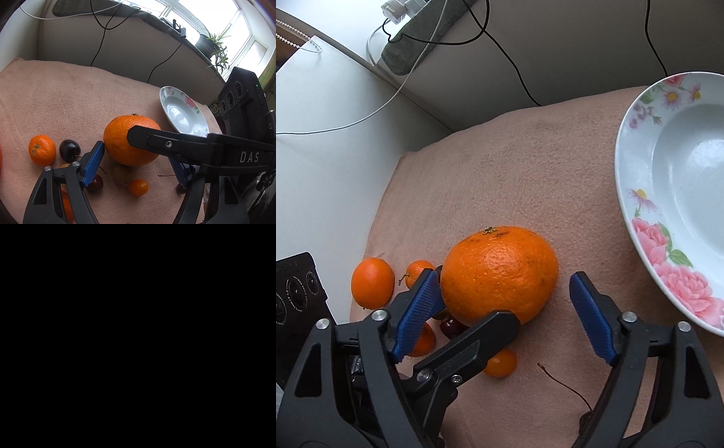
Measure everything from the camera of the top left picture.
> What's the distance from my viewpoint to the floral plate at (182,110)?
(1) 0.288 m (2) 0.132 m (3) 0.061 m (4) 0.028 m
(1)
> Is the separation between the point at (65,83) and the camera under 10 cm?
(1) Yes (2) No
(2)
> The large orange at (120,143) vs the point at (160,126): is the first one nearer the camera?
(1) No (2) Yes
(2)
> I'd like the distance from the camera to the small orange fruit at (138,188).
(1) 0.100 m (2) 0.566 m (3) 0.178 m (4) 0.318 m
(1)
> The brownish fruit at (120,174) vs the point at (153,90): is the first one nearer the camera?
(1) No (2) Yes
(2)
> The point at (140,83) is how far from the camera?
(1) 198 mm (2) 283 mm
(2)
